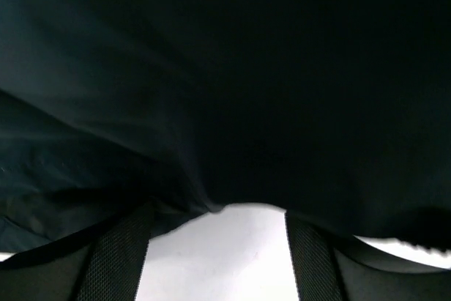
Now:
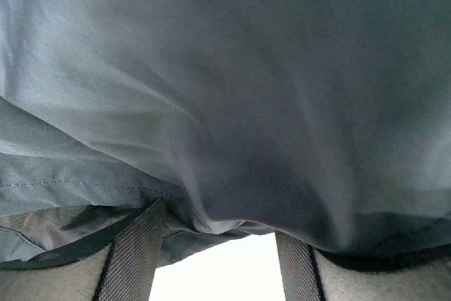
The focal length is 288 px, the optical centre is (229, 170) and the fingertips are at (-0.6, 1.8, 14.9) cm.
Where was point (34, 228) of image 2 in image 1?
[20, 211]
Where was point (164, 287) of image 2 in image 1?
[160, 256]
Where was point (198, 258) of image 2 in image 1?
[197, 222]
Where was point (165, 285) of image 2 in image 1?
[161, 254]
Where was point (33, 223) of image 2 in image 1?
[18, 206]
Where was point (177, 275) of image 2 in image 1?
[173, 243]
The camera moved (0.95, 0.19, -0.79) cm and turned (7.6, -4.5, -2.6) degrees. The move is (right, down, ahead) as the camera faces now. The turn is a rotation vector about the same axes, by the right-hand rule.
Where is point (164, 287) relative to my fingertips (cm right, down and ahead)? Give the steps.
Same point in image 1: (160, 256)
Lens distortion: small
Corrected for the turn = (160, 256) rotated by (-7.6, 4.5, 2.6) degrees = (176, 295)
Disparity in x = 176 - 164 = 12 px
Pixels from centre = 176 - 229 = -53 px
Depth = (focal length * move right - pixels from centre * move ahead) / disparity = (288 * 0.95 - (-53) * (-0.79)) / 12 = (273.6 - 41.87) / 12 = 231.73 / 12 = 19.3 cm
Right of the camera = (x - centre x) * depth / focal length = (164 - 229) * 19.3 / 288 = -4.4 cm
Down from the camera = (y - centre y) * depth / focal length = (287 - 170) * 19.3 / 288 = 7.8 cm
From the fingertips = (right, down, depth) - fingertips = (-4.4, 7.8, 19.3) - (-0.6, 1.8, 14.9) = (-3.8, 6.0, 4.4) cm
If I closed now, would that point be between the fingertips? no
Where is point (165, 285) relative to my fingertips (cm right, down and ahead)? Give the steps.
Same point in image 1: (161, 254)
Lens distortion: small
Corrected for the turn = (161, 254) rotated by (-7.6, 4.5, 2.6) degrees = (177, 293)
Disparity in x = 177 - 165 = 12 px
Pixels from centre = 177 - 229 = -52 px
Depth = (focal length * move right - pixels from centre * move ahead) / disparity = (288 * 0.95 - (-52) * (-0.79)) / 12 = (273.6 - 41.08) / 12 = 232.52 / 12 = 19.4 cm
Right of the camera = (x - centre x) * depth / focal length = (165 - 229) * 19.4 / 288 = -4.3 cm
Down from the camera = (y - centre y) * depth / focal length = (285 - 170) * 19.4 / 288 = 7.7 cm
From the fingertips = (right, down, depth) - fingertips = (-4.3, 7.7, 19.4) - (-0.6, 1.8, 14.9) = (-3.7, 5.9, 4.5) cm
If I closed now, would that point be between the fingertips? no
